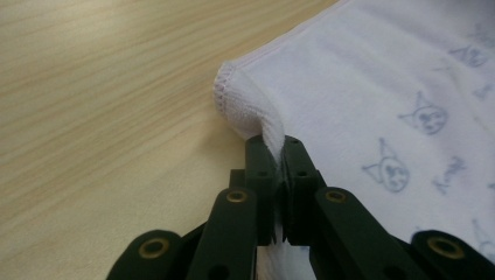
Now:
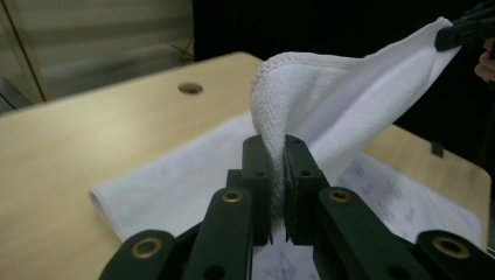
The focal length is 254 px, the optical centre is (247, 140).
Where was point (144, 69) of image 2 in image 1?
out of view
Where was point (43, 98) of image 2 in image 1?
out of view
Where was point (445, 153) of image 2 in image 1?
out of view
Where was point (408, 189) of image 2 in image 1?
out of view
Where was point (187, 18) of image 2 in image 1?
out of view
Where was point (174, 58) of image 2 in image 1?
out of view
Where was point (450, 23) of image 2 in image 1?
moved
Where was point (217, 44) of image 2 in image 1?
out of view
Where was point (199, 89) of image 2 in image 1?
out of view
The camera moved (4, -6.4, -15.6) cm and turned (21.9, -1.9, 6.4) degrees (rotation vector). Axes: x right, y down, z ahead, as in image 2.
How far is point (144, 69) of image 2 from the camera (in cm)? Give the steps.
In image 1: out of view, so can't triangulate
Depth by eye ≈ 185.7 cm
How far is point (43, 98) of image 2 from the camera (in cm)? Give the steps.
In image 1: out of view, so can't triangulate
Depth by eye ≈ 128.7 cm
